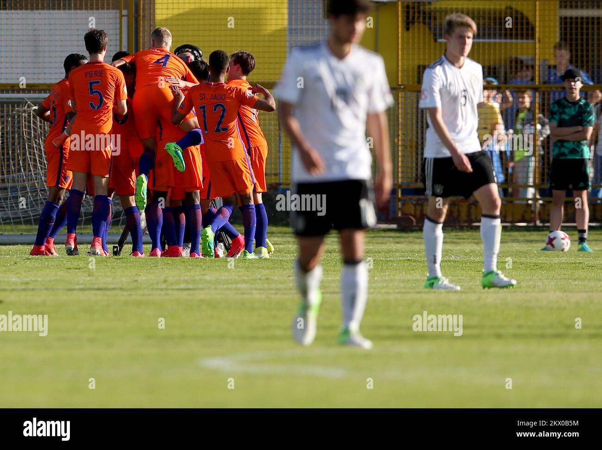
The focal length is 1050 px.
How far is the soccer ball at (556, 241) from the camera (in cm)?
1398.4
